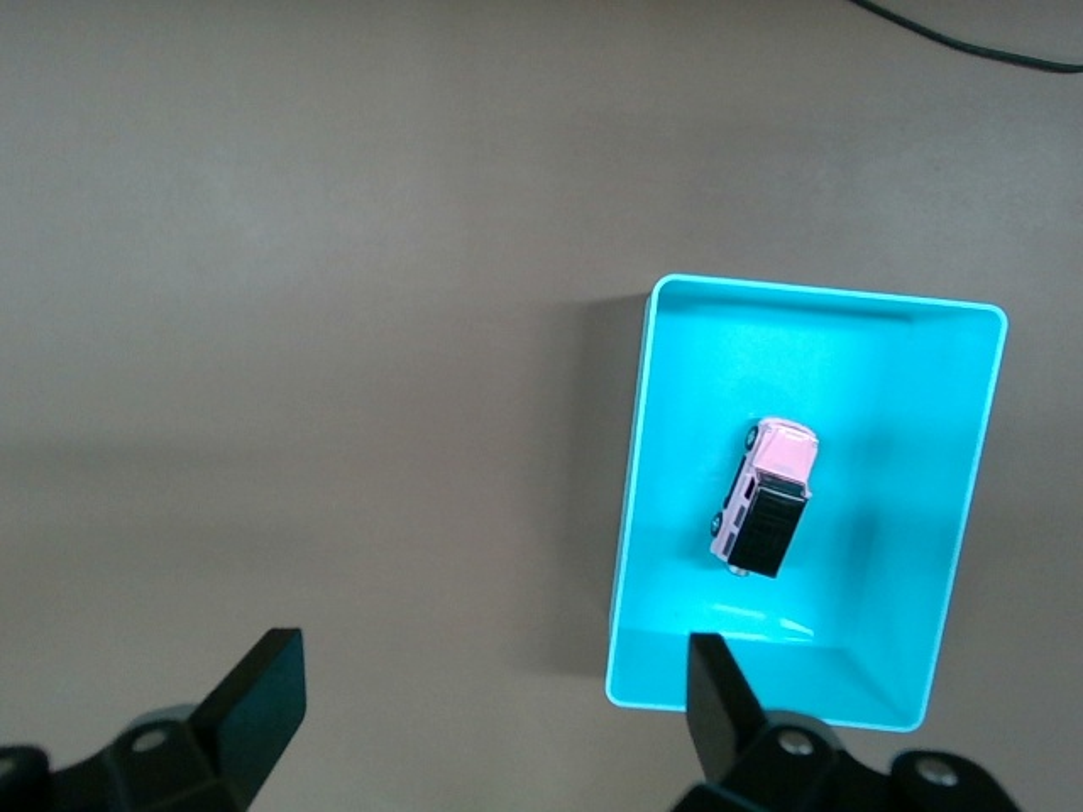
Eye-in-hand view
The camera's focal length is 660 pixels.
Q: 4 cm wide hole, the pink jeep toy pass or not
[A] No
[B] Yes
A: [A]
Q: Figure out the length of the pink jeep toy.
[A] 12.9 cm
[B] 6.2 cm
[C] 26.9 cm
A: [A]
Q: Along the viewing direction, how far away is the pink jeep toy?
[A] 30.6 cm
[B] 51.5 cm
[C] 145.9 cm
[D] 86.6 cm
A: [B]
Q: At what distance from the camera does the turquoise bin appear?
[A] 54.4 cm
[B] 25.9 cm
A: [A]
